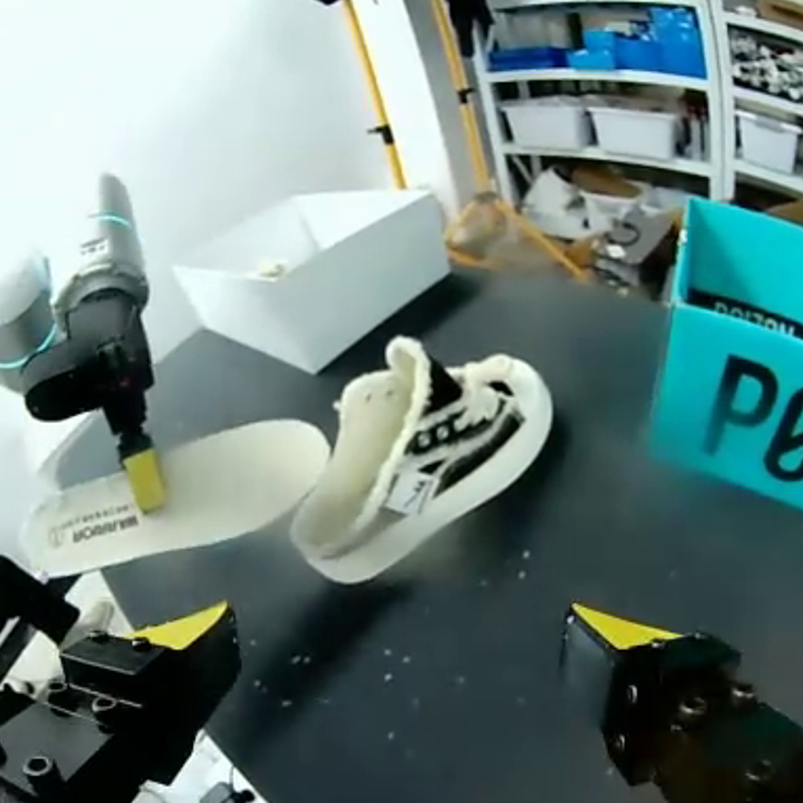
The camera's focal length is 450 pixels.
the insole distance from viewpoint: 28.8 cm
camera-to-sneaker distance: 32.2 cm
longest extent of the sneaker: 23.6 cm
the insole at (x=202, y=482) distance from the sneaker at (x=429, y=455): 16.4 cm
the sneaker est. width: 14.1 cm
